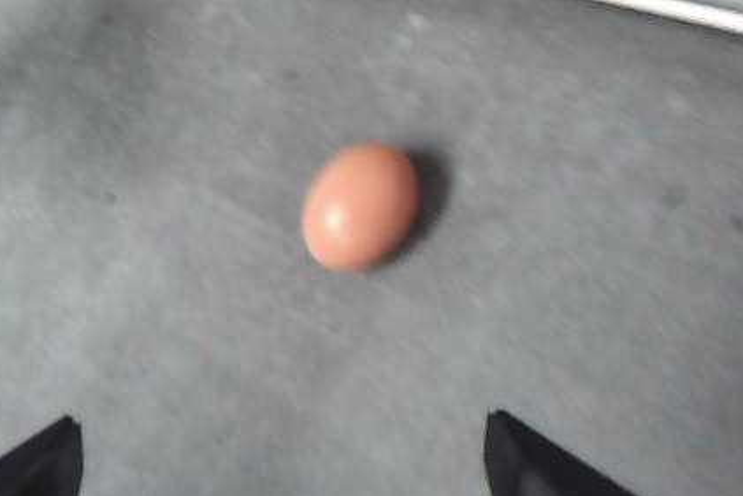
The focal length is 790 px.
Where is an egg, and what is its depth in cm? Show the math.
Location: (360, 203)
Edge pixels: (360, 143), (360, 268)
Apparent size = 268 - 143 = 125 px
Physical size ~ 5.5 cm
Depth = focal length * physical size / apparent size = 790 * 5.5 / 125 = 34.8 cm
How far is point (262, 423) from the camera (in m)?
0.355
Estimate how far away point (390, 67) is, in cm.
39.0
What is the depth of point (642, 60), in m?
0.335
